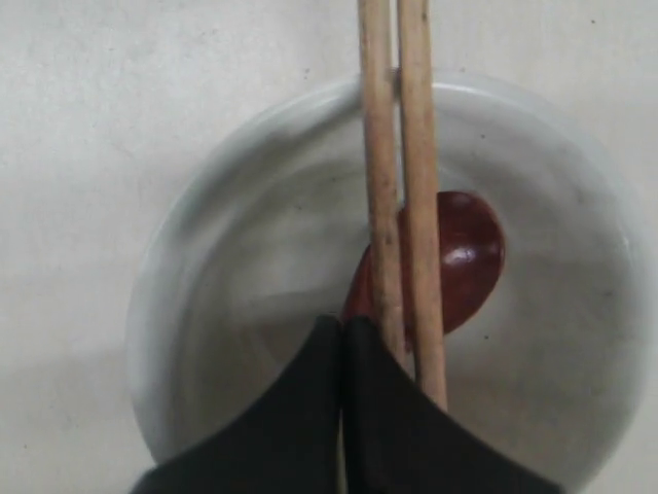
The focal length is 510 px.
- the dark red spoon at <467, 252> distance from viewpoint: 6in
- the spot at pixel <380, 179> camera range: 4in
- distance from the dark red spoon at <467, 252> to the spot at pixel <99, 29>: 5in
